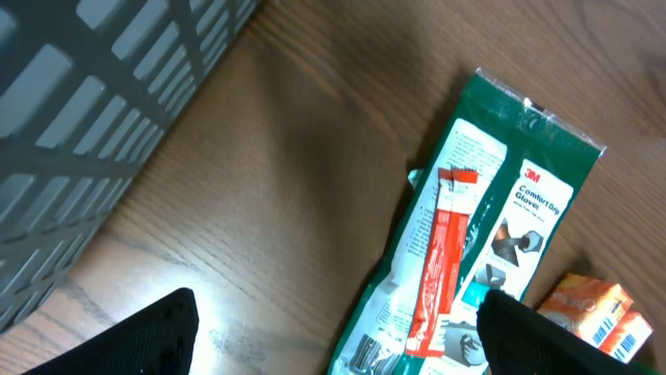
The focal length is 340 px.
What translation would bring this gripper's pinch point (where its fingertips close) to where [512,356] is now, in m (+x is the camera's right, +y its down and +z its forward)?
(0.043, 0.006, -0.016)

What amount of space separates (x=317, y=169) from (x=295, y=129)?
38mm

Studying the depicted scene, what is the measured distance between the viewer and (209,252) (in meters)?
0.265

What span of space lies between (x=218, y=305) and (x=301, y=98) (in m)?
0.181

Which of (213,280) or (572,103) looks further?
(572,103)

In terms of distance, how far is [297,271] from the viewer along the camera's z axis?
0.918ft

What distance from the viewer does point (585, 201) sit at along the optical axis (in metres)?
0.346

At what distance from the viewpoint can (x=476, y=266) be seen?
27.7cm

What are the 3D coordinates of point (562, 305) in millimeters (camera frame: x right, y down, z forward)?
(209, 109, 308)

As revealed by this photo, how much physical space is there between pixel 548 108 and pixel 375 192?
0.675ft

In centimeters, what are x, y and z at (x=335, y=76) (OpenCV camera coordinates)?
(0.0, -9.6, 29.3)

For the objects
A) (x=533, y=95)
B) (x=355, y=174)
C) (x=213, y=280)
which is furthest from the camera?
(x=533, y=95)

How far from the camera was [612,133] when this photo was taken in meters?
0.358

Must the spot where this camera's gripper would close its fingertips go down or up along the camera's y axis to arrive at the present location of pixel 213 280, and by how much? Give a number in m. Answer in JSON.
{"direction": "down", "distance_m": 0.039}

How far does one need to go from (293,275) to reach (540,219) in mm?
214

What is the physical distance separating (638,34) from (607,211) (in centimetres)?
20.2

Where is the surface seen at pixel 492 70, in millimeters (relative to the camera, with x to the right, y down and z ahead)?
(154, -115, 328)

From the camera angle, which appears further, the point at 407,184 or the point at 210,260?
the point at 407,184

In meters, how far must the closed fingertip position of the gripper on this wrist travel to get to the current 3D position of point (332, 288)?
0.197

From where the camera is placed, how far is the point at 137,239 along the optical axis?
0.254 metres

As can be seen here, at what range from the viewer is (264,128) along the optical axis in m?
0.278

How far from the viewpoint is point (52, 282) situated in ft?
0.712

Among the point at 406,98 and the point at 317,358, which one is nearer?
the point at 317,358

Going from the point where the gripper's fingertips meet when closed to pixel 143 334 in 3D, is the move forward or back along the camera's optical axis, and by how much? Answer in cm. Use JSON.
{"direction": "back", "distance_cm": 2.3}

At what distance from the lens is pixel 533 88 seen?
338 mm

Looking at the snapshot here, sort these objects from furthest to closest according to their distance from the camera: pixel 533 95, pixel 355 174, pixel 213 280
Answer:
1. pixel 533 95
2. pixel 355 174
3. pixel 213 280

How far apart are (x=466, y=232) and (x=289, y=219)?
144mm
